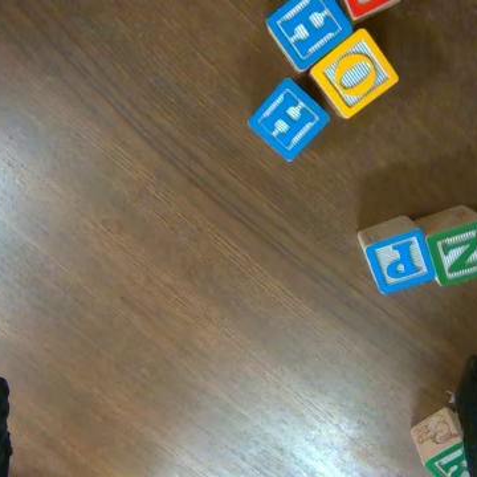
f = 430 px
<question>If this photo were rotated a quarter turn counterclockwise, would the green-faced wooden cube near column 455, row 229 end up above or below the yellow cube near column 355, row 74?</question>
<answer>above</answer>
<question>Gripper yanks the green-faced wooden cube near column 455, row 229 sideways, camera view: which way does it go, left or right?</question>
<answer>left</answer>
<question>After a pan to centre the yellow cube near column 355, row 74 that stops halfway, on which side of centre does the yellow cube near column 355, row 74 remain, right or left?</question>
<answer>right</answer>
